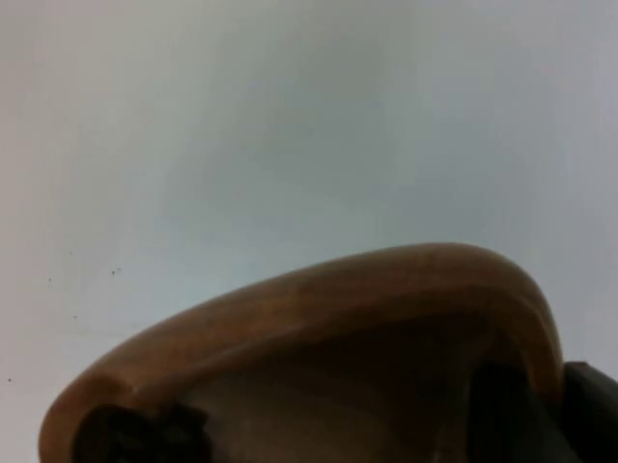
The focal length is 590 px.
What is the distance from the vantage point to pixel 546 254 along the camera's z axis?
0.983 feet

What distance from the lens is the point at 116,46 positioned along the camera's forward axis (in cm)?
27.7

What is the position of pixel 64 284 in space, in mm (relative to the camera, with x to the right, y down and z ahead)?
(-112, 16, 272)

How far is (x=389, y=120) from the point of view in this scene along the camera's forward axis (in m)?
0.292

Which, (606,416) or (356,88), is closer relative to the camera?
(606,416)

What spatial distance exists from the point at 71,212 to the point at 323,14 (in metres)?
0.153

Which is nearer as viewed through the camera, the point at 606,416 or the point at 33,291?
the point at 606,416

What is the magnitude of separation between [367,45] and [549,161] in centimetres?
10.9

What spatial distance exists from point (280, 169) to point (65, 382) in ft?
0.459

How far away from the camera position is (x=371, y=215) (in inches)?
11.40

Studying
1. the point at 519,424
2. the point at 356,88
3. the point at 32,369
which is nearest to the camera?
the point at 519,424

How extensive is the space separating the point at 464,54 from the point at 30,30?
208 mm

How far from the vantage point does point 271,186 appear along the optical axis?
0.284 metres

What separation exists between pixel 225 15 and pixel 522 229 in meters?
0.180

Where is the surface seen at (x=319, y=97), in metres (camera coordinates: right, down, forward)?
(0.005, -0.074, 0.288)

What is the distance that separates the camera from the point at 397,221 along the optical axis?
11.45 inches

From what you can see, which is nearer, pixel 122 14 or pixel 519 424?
pixel 519 424

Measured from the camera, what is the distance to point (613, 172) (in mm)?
305

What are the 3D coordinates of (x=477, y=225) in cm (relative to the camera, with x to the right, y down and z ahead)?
(8.5, -1.2, 29.6)

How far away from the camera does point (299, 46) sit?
288 mm

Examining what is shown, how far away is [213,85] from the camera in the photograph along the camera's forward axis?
282 millimetres

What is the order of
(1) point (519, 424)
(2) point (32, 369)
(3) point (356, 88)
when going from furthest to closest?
(3) point (356, 88), (2) point (32, 369), (1) point (519, 424)
